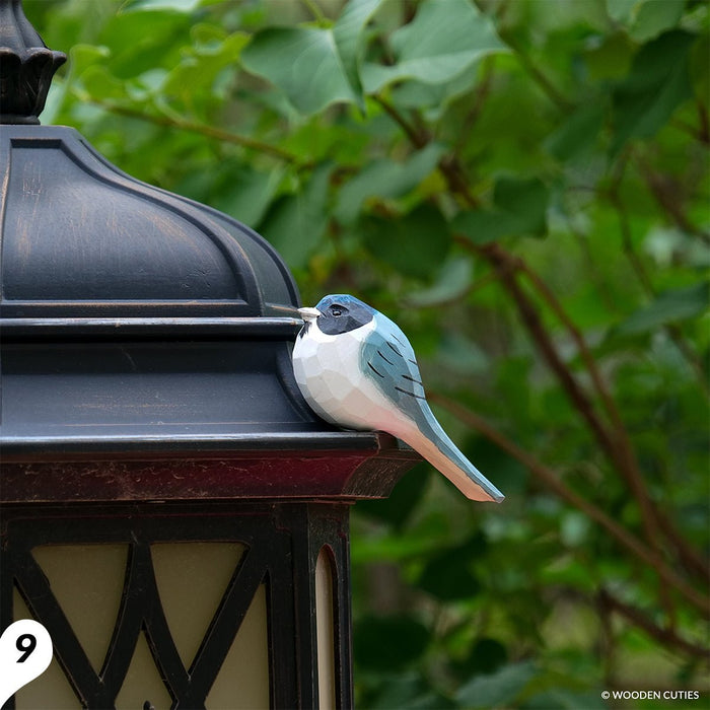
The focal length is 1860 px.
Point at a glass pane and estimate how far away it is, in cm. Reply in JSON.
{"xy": [193, 587], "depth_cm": 68.2}
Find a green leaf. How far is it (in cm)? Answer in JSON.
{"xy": [652, 87], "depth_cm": 109.2}
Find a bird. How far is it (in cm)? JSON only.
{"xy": [374, 385], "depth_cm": 66.7}
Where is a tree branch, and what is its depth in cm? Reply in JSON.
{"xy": [200, 131], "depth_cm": 117.2}
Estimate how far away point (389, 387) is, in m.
0.671
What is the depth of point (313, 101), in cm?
98.6
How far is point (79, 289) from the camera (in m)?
0.681
